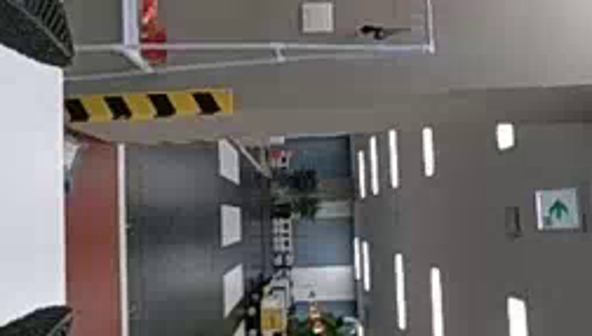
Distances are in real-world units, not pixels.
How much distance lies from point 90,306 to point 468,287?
12.815 feet

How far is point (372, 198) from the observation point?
9544 mm

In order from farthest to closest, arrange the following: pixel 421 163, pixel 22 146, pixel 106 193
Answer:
pixel 421 163
pixel 106 193
pixel 22 146

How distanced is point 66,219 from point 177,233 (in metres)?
2.07

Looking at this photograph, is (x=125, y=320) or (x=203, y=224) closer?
(x=125, y=320)

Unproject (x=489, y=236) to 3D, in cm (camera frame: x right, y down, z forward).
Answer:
(170.9, 60.9, 457.3)

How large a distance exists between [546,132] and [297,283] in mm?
7936

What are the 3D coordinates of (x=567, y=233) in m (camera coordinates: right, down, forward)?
(1.685, 0.414, 3.229)

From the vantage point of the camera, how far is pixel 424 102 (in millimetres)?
2236

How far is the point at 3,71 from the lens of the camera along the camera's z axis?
46.7 centimetres

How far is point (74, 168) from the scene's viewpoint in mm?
2030

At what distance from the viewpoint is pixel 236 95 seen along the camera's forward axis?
6.956ft

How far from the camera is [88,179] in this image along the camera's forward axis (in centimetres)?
260.9

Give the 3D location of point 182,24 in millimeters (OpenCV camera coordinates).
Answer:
(-484, -603, 2145)

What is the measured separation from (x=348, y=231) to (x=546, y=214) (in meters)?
7.94

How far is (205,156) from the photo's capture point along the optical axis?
5.77m

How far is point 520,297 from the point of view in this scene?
12.913 ft

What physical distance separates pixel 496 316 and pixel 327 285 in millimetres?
6492

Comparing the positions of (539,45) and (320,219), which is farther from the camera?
(320,219)

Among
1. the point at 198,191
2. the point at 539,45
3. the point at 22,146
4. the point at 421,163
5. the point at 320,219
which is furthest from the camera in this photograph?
the point at 320,219

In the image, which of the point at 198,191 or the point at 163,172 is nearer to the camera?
the point at 163,172

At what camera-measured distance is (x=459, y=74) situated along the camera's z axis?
82.42 inches

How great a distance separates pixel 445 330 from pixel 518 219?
268.4cm
